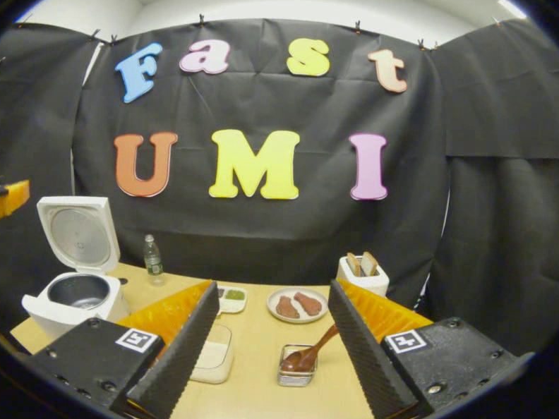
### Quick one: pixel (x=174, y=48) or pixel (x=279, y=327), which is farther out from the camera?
Pixel (x=174, y=48).

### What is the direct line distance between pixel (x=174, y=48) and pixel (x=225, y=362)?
1427 millimetres.

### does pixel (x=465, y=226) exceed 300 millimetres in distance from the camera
Yes.

